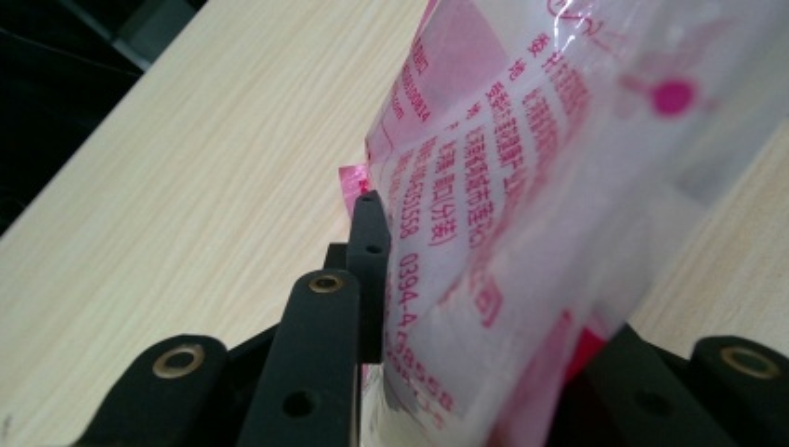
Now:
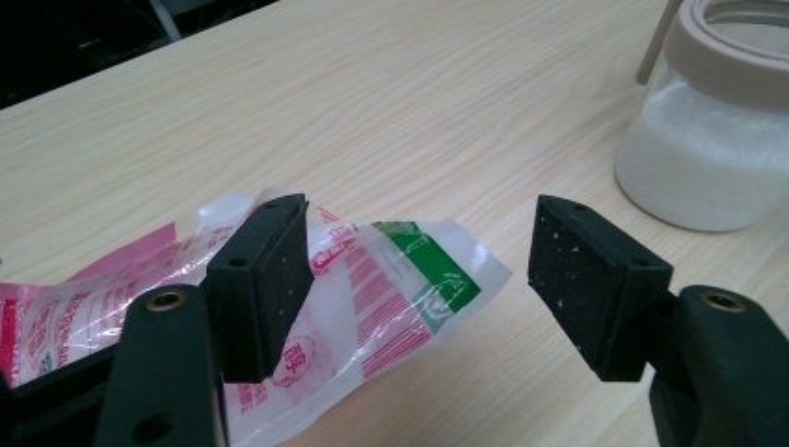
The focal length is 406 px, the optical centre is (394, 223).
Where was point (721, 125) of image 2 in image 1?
out of view
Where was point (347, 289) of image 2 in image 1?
hidden
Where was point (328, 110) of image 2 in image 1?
[261, 126]
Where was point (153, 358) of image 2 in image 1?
on the gripper
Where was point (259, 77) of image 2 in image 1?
[190, 115]
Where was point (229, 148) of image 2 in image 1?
[176, 213]
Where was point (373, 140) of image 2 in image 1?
[313, 145]
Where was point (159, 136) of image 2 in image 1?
[114, 225]
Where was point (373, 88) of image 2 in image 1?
[302, 77]
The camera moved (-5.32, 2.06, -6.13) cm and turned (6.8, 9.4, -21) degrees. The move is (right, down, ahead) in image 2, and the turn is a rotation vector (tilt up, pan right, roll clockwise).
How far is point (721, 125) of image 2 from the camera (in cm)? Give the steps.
In image 1: out of view, so can't triangulate
Estimated depth ≈ 16.7 cm
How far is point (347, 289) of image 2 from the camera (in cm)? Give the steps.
In image 1: hidden, so can't triangulate
Estimated depth ≈ 15.9 cm
